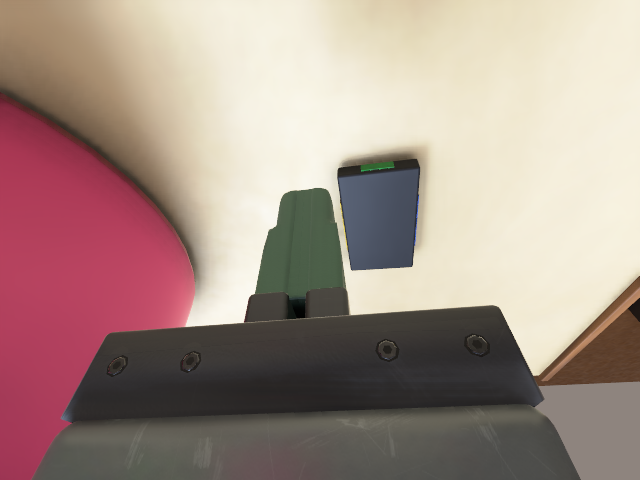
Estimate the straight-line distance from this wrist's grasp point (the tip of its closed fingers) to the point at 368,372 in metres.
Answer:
0.08

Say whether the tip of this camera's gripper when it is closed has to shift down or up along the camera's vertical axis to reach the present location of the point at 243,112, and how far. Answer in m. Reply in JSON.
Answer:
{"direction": "up", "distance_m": 0.078}

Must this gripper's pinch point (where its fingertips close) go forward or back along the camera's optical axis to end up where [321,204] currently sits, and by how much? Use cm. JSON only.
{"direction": "back", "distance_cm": 2.3}

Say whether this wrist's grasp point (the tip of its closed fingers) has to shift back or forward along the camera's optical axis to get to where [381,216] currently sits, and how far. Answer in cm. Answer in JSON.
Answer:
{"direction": "forward", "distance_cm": 10.7}

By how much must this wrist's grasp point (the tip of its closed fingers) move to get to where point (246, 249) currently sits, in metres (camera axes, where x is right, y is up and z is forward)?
(-0.070, -0.017, 0.159)

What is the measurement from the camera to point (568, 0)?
154 mm

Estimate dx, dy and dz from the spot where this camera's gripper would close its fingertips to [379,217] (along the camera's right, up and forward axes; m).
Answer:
(0.053, 0.011, 0.108)

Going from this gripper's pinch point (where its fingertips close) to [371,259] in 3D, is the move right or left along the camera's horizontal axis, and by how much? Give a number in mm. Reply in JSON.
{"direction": "right", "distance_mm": 52}

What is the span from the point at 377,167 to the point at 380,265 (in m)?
0.10

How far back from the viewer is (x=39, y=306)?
14.8 cm

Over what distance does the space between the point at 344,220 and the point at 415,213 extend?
58 mm

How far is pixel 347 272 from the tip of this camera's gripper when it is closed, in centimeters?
19.2

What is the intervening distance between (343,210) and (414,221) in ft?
0.20

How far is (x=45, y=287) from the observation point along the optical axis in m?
0.15

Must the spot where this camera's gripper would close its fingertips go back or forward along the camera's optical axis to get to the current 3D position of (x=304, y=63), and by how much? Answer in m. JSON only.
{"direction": "forward", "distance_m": 0.044}

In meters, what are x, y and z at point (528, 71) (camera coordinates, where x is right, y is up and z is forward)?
(0.128, 0.103, 0.178)

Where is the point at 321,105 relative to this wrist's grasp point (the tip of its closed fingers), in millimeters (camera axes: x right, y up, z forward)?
(4, 81, 61)

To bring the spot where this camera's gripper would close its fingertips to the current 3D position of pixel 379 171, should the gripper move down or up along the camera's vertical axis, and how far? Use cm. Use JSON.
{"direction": "up", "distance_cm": 4.2}

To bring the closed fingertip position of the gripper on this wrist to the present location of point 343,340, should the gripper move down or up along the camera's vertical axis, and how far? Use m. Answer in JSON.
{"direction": "down", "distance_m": 0.030}

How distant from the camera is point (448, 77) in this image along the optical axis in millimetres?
180
